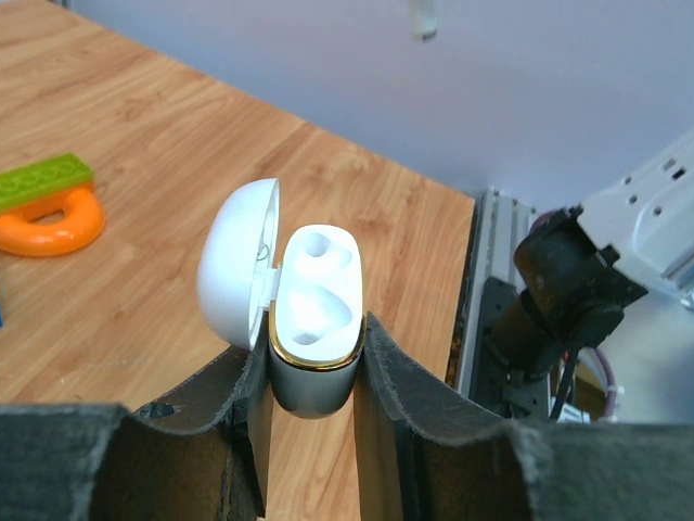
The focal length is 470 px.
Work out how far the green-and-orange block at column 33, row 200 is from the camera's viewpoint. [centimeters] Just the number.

36.4

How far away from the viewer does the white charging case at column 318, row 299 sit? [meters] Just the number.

0.111

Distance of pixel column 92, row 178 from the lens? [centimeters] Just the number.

40.0

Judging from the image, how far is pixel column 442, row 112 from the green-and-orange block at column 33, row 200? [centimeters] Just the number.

50.2

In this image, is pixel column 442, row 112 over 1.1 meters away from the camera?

No.

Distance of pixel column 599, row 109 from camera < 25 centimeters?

No.

